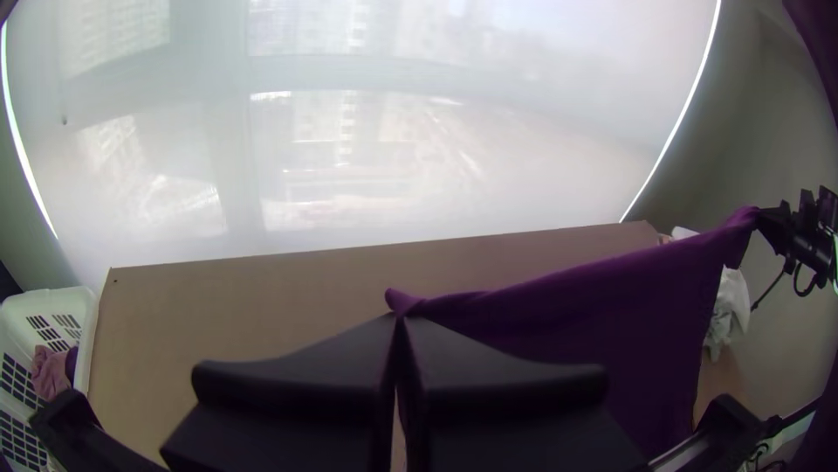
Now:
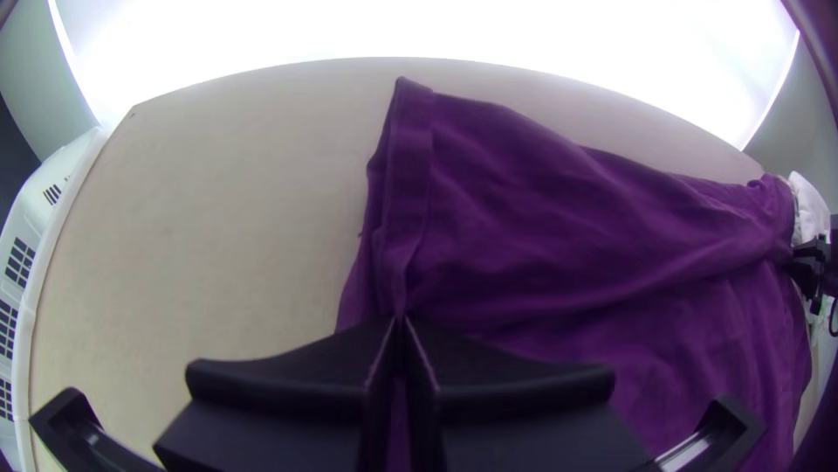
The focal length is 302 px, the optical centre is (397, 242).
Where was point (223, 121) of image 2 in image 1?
[206, 318]
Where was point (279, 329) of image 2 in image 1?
hidden
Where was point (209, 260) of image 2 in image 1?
hidden
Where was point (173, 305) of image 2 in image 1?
hidden
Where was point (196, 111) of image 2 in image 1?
[179, 302]
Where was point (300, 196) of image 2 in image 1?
hidden
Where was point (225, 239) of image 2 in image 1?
hidden
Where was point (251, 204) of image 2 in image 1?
hidden
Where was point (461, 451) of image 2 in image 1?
on the gripper
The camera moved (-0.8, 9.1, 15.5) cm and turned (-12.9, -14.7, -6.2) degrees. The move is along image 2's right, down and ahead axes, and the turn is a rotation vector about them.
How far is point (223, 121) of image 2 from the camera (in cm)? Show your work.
Same point in image 1: (206, 318)
Lens distortion: too large to triangulate
Estimated depth: about 19.5 cm
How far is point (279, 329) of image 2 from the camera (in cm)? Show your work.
Same point in image 1: hidden, so can't triangulate
Estimated depth: about 12.0 cm
